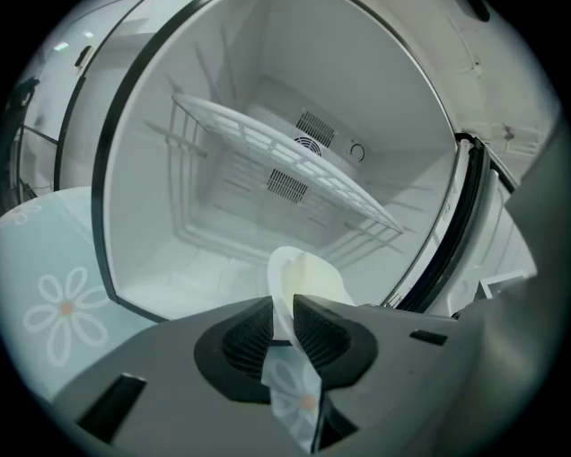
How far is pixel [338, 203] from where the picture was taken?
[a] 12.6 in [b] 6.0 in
a
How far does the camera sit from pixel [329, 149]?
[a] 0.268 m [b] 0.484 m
a
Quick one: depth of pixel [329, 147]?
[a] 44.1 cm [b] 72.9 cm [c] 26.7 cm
c
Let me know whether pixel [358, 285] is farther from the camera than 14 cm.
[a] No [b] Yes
b
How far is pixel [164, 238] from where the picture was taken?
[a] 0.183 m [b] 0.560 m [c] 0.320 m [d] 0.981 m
a
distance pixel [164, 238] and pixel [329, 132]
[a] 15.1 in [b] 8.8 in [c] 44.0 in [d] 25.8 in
a
